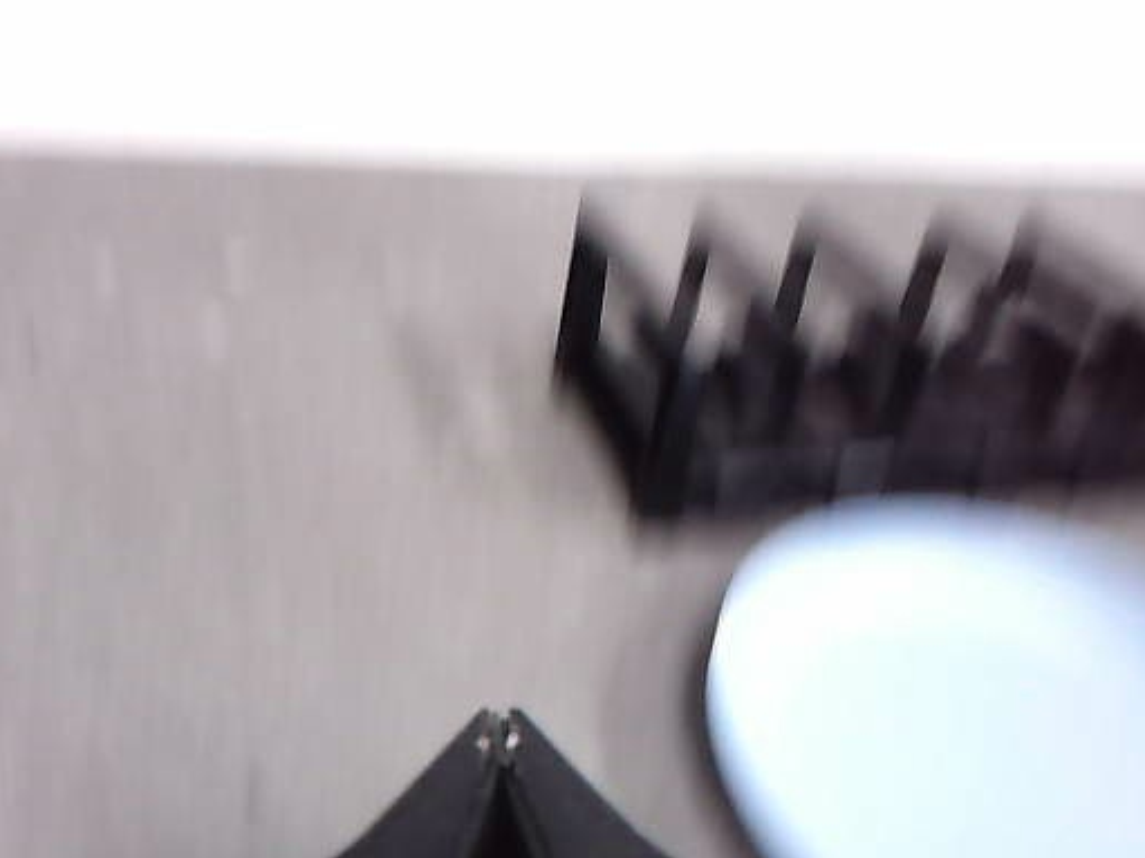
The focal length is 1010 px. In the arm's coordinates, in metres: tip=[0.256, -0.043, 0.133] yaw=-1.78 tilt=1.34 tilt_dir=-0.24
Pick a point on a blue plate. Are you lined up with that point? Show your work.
Blue plate: at (953, 717)
Spot straight below the gripper: below the image
Error right in the image ≈ 0.149 m
Error up in the image ≈ 0.130 m
Image right, in the arm's axes = (cos(yaw), sin(yaw)) = (cos(-1.78), sin(-1.78)) = (-0.208, -0.978)
Image up, in the arm's axes = (-sin(yaw), cos(yaw)) = (0.978, -0.208)
Move = error right * image right + error up * image up = 0.149 * (-0.208, -0.978) + 0.130 * (0.978, -0.208) = (0.096, -0.173) m
Goal = tip + move = (0.256, -0.043) + (0.096, -0.173) = (0.352, -0.216) m
Length of the move = sqrt(0.096^2 + (-0.173)^2) = 0.198 m
Lined up (within 0.02 m)? 0.198 >= 0.02, so no
